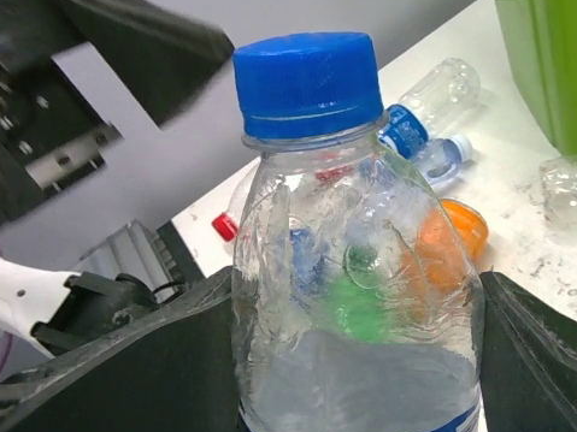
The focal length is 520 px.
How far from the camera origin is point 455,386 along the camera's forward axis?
0.11 m

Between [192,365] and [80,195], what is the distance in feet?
2.23

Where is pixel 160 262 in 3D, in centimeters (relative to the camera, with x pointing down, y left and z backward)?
(6.0, 15.8, -69.8)

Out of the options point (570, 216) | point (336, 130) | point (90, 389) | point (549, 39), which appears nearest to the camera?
point (90, 389)

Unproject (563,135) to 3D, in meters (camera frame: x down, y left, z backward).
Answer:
(-0.081, -0.275, -0.488)

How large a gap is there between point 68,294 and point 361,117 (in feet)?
1.40

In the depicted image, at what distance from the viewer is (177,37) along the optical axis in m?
0.21

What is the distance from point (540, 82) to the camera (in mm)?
491

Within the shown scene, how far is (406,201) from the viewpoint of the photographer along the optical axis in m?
0.11

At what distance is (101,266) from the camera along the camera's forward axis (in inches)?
29.23

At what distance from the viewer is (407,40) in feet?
2.73

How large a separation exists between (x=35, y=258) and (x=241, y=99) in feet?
2.35

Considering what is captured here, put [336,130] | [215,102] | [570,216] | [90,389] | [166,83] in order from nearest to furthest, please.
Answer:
[90,389] → [336,130] → [166,83] → [570,216] → [215,102]

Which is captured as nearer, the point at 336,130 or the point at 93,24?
the point at 336,130

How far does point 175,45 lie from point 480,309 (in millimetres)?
159

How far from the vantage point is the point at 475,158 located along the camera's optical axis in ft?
1.89

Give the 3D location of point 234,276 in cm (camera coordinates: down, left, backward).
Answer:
(1.4, 1.2, -12.6)

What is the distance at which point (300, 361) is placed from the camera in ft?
0.36

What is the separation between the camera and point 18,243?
0.72m

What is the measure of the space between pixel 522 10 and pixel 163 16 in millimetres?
373

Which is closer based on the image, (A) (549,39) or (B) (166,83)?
(B) (166,83)

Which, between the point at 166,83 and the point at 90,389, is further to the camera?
the point at 166,83

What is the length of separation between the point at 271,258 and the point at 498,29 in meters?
0.74
